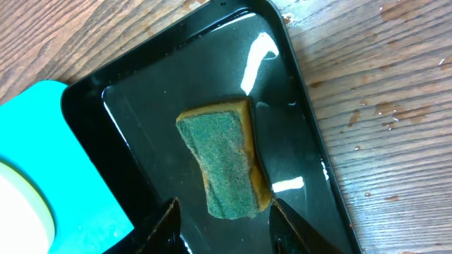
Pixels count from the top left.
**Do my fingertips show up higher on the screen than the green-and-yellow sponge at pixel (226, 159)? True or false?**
False.

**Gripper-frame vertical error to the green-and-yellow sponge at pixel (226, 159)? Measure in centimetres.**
You'd move 2.6cm down.

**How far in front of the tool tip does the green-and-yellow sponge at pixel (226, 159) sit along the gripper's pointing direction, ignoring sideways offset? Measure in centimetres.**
8.0cm from the fingertips.

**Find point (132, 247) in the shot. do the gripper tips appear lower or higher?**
The gripper tips are higher in the shot.

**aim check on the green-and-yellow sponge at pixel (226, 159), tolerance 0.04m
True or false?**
True

